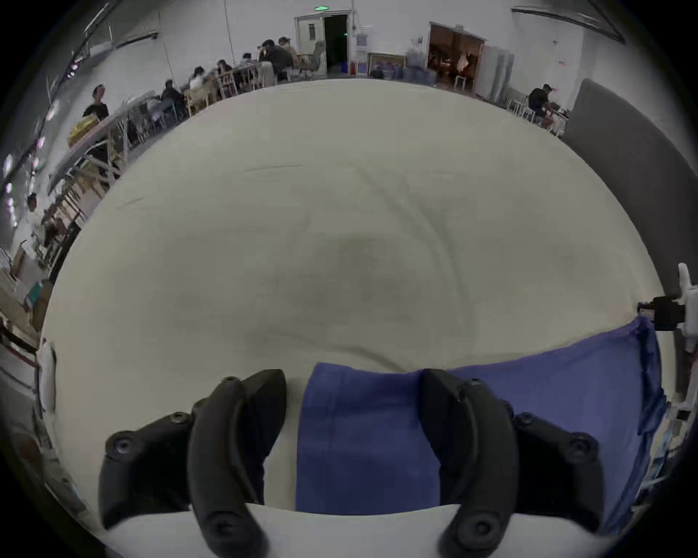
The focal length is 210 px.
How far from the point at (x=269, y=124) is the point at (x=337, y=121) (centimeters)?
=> Approximately 12.3 cm.
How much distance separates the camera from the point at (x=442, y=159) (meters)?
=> Roughly 0.212 m.
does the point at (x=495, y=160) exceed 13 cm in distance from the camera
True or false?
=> True.
